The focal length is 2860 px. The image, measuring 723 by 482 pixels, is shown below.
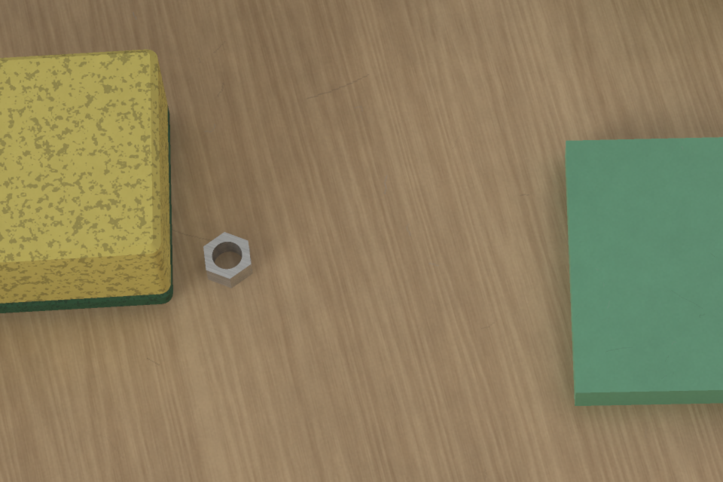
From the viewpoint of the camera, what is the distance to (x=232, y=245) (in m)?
0.815

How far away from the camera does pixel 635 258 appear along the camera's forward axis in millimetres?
803

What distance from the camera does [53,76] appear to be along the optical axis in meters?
0.804

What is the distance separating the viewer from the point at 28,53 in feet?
2.787

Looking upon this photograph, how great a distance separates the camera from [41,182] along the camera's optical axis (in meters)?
0.790

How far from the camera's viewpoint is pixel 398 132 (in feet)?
2.735

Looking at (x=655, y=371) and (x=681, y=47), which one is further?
(x=681, y=47)

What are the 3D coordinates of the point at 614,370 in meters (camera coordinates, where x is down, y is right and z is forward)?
(0.036, 0.070, 0.788)

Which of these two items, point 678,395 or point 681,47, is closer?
point 678,395

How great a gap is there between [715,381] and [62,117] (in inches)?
7.70

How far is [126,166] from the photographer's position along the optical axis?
79.1 centimetres

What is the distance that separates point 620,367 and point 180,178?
5.54 inches

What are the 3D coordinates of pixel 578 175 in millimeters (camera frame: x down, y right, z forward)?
(-19, 62, 814)

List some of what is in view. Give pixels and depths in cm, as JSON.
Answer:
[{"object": "nut", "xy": [223, 247], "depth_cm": 81.6}]

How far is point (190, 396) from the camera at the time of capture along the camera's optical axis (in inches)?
31.53

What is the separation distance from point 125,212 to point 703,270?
0.162 m

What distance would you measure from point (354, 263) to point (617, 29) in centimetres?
10.8
